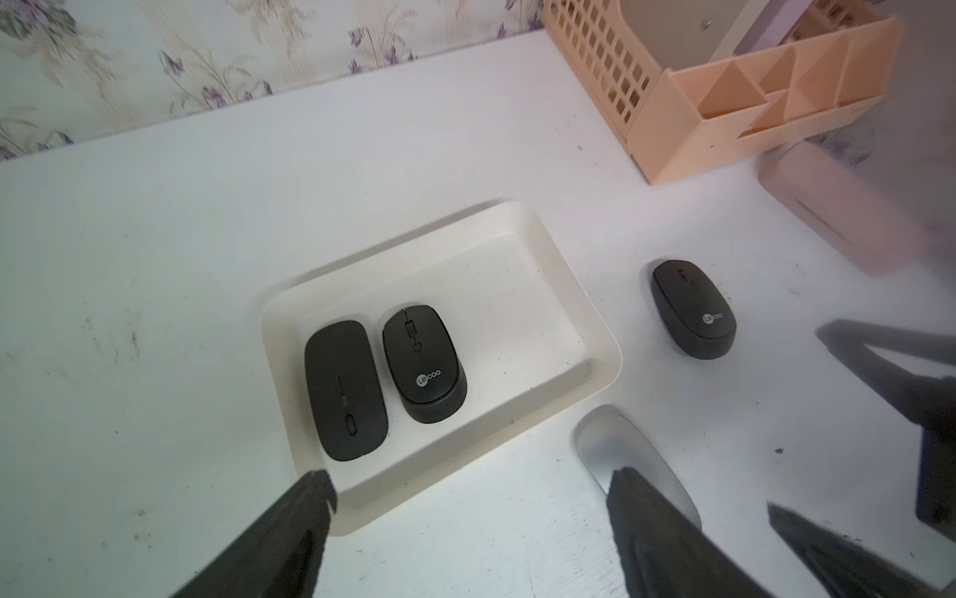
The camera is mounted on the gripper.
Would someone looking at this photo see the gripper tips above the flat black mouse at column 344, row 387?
no

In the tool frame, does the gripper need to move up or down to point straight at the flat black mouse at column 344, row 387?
down

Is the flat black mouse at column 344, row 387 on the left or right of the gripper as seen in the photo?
left

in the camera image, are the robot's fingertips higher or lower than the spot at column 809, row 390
lower

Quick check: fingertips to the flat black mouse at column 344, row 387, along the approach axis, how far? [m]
0.156

